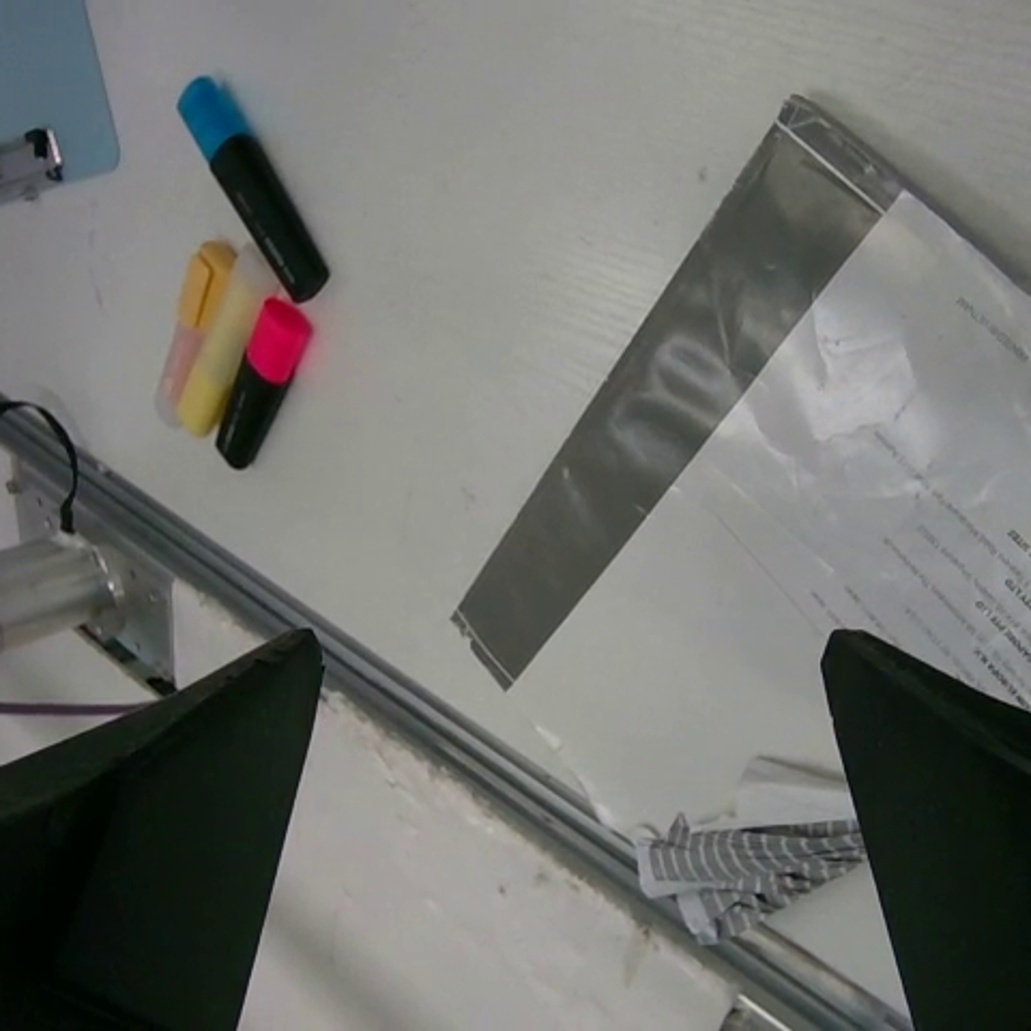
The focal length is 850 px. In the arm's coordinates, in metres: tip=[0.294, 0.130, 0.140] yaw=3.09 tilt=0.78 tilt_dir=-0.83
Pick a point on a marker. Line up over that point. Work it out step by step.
Marker: pixel (209, 108)
Going straight down, the gripper lands at: (832, 477)
Error right in the picture ≈ -0.291 m
Error up in the picture ≈ 0.126 m
Picture right, in the arm's axes = (cos(yaw), sin(yaw)) = (cos(3.09), sin(3.09)) = (-0.999, 0.052)
Picture up, in the arm's axes = (-sin(yaw), cos(yaw)) = (-0.052, -0.999)
Move = error right × picture right + error up × picture up = -0.291 × (-0.999, 0.052) + 0.126 × (-0.052, -0.999) = (0.284, -0.141) m
New position = tip + move = (0.294, 0.130) + (0.284, -0.141) = (0.578, -0.011) m
Distance to move = √(0.284² + (-0.141)²) = 0.317 m
Lined up to begin with (within 0.02 m)? 0.317 ≥ 0.02, so no
